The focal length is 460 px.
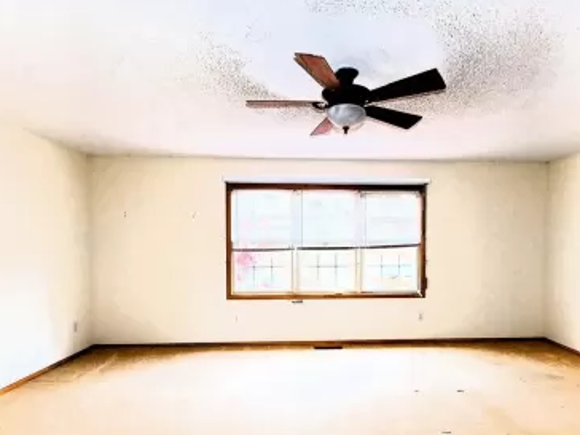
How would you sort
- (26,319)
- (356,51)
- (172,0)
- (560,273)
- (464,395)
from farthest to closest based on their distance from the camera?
(560,273), (26,319), (464,395), (356,51), (172,0)

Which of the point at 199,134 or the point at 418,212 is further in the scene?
the point at 418,212

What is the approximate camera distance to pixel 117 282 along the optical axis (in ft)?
18.0

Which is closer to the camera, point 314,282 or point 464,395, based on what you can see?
point 464,395

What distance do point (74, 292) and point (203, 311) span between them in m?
1.36

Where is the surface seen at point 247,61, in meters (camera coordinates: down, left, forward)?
(-0.84, 0.21, 2.64)

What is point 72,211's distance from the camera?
5.16m

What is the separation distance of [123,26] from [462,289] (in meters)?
4.64

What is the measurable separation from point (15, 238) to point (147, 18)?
9.39ft

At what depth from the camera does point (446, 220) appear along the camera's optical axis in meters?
5.51

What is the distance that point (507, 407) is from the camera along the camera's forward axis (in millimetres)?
3218

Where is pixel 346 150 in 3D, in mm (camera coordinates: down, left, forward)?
(-688, -627, 4934)

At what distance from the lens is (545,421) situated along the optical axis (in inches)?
115

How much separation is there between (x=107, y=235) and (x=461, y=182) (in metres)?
4.24

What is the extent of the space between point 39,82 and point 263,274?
10.8 ft

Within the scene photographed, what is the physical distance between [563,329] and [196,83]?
4772mm

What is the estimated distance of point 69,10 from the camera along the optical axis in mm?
2171

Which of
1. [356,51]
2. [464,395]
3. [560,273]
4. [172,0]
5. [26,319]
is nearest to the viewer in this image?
[172,0]

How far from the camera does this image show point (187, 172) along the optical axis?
5.53 meters

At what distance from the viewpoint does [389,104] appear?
345cm

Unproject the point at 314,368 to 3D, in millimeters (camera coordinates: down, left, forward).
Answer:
(1500, -258, 4400)

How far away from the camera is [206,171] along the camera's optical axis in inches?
218

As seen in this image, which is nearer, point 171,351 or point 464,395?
point 464,395
